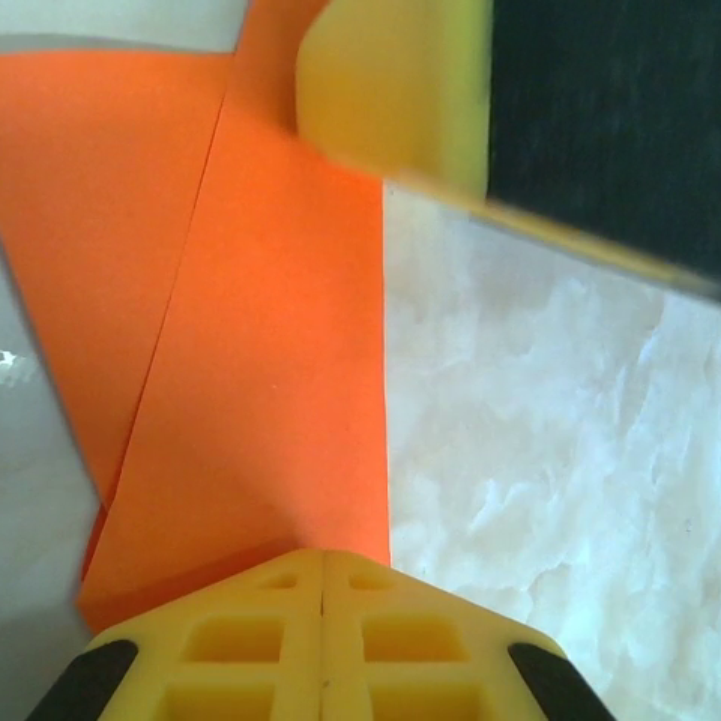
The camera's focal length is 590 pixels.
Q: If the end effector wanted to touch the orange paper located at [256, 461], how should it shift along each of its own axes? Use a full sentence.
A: The move that takes the tool tip to the orange paper located at [256, 461], in its own frame, is 1.0 cm left, 1.9 cm up and 0.6 cm forward.
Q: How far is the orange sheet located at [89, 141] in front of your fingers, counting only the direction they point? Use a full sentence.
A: Projected onto the approach axis, the distance from the fingertips to the orange sheet located at [89, 141] comes to 0.8 cm.
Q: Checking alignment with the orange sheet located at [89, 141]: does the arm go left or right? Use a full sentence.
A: Measured against the claw, the orange sheet located at [89, 141] lies left.
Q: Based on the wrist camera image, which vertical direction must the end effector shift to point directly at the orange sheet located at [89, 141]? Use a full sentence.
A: Going by the hand-eye camera, the hand must shift toward the orange sheet located at [89, 141] up.
